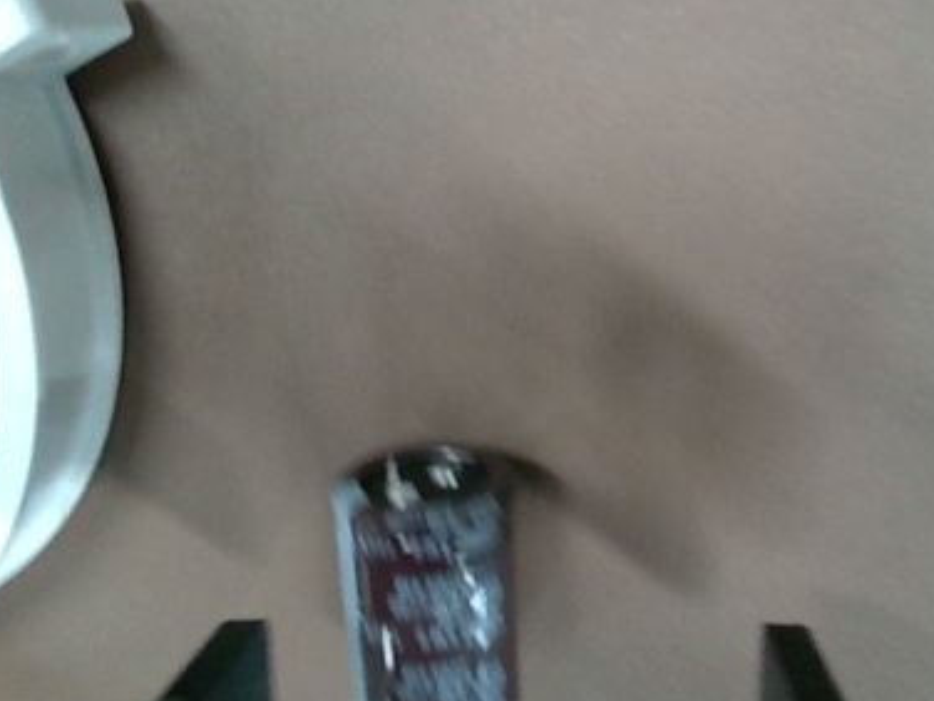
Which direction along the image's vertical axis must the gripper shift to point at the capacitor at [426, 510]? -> Up
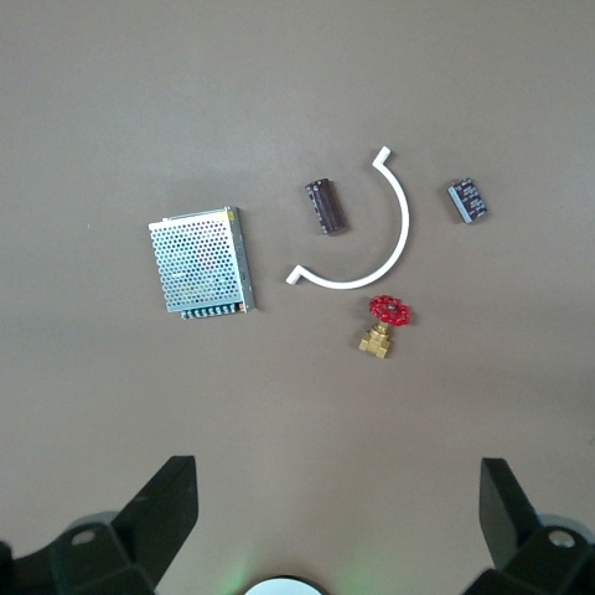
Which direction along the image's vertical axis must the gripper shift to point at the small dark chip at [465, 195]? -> Up
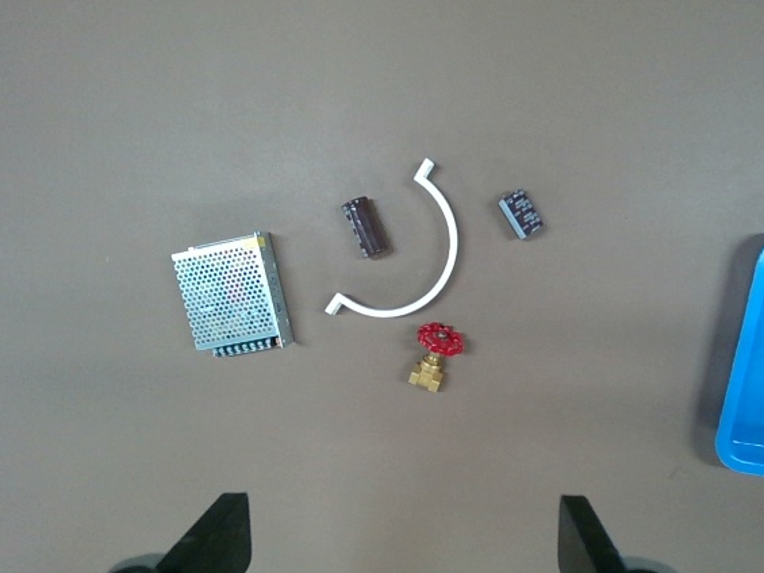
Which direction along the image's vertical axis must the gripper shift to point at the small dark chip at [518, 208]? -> Up
